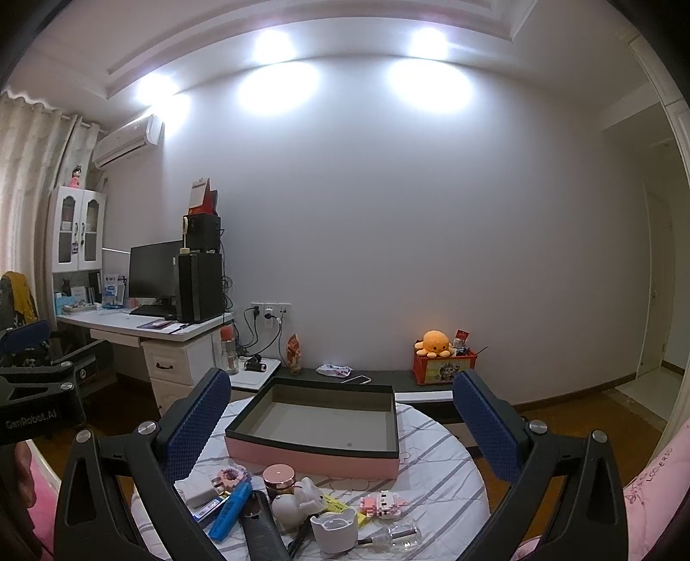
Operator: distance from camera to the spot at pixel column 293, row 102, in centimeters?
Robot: Close to 138.8 cm.
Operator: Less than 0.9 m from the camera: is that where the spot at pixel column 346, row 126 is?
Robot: Nope.
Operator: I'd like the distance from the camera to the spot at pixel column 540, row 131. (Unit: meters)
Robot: Its depth is about 1.254 m.
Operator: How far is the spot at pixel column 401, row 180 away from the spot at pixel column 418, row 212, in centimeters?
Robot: Somewhere around 20.8 cm.
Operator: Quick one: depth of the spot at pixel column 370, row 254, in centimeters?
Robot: Roughly 146.7 cm.
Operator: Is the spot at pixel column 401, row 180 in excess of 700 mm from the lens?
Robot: Yep.
